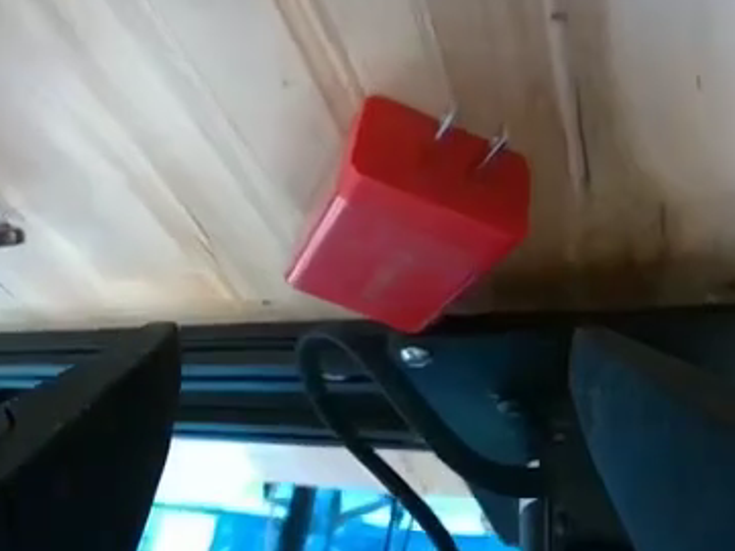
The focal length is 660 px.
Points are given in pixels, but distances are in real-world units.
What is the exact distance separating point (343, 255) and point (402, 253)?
16 millimetres

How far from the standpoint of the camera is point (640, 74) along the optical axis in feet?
0.47

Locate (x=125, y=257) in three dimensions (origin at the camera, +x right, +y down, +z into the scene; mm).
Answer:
(-90, -7, 238)

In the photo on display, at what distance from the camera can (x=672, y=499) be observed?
85 mm

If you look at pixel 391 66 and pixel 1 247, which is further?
pixel 1 247

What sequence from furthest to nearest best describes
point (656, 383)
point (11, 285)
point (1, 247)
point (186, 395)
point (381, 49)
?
point (186, 395), point (11, 285), point (1, 247), point (381, 49), point (656, 383)

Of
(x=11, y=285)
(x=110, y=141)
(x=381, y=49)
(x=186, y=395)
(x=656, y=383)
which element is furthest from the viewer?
(x=186, y=395)

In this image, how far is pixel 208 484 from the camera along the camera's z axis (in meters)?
0.43

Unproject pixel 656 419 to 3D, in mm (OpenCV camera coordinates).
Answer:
(36, 18, 87)

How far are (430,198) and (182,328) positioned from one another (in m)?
0.16

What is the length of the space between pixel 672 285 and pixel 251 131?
0.13 m

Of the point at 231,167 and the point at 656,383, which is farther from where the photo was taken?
the point at 231,167

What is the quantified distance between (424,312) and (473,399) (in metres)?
0.05

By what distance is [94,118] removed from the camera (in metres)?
0.18

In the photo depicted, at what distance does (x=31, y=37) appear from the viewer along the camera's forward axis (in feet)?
0.53

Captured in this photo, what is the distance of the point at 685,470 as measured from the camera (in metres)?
0.08

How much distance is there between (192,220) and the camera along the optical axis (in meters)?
0.21

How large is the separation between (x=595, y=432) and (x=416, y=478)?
0.28m

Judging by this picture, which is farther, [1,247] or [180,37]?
[1,247]

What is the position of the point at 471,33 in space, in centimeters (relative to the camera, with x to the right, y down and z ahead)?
(2.2, -5.2, 14.1)

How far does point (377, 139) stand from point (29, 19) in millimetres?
93

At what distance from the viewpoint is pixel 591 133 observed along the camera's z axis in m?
0.16

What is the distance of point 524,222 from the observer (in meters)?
0.15
